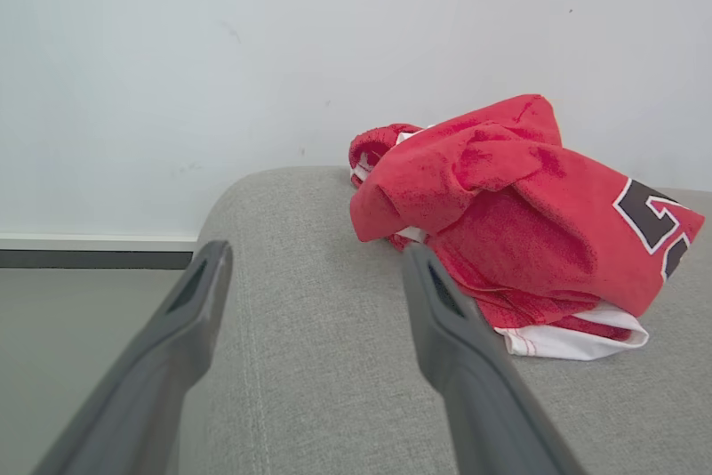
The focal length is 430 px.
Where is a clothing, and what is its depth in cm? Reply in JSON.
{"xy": [560, 240], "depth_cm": 25.4}
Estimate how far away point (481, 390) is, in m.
0.069
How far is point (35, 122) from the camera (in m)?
0.617
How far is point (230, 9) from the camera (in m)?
0.588
